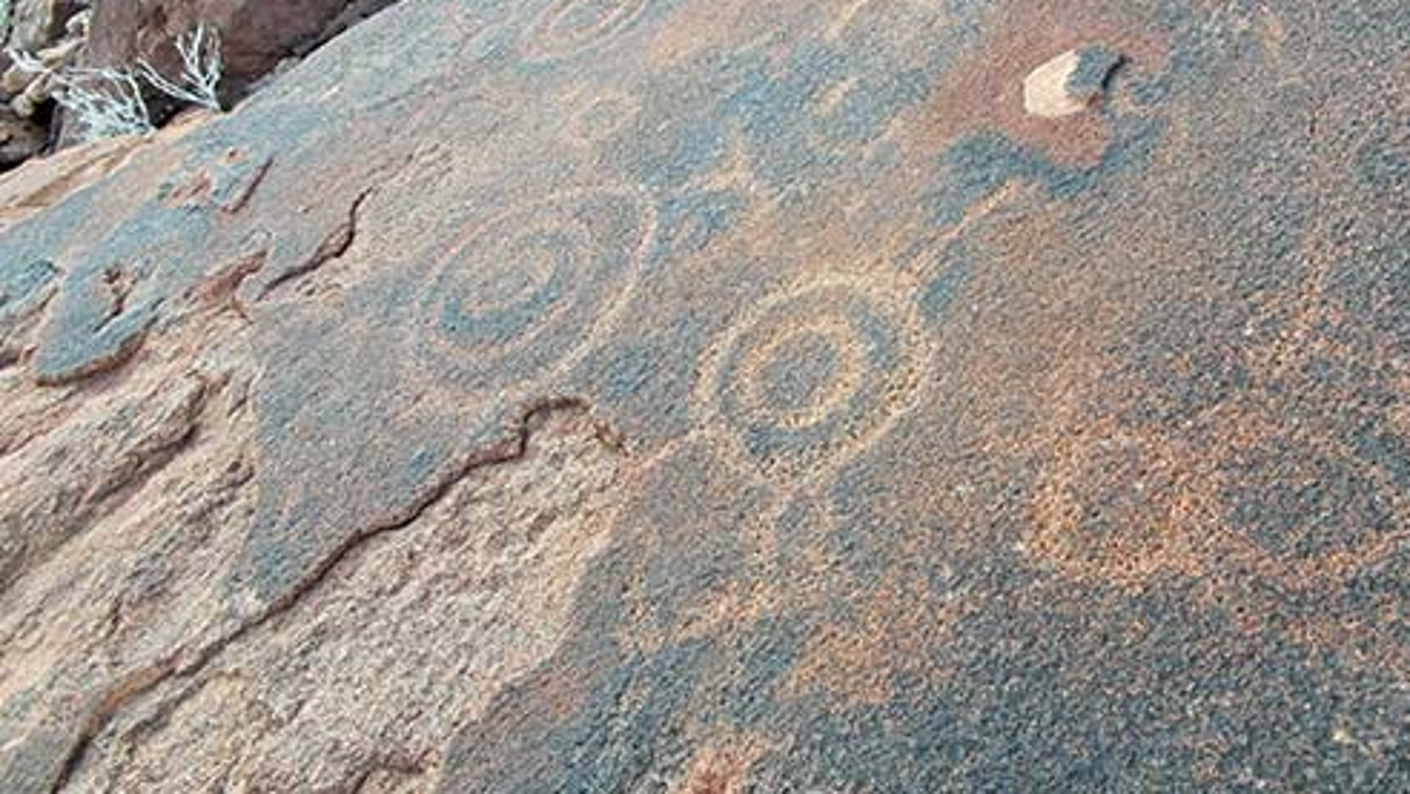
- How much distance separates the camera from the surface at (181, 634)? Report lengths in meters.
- roughly 1.35 m
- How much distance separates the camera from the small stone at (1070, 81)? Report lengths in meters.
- roughly 1.41 m
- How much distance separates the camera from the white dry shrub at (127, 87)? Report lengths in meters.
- roughly 2.43 m
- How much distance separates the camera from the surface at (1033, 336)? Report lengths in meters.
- roughly 1.28 m
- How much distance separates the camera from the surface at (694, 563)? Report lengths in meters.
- roughly 1.25 m
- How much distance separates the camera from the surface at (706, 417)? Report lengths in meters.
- roughly 1.32 m
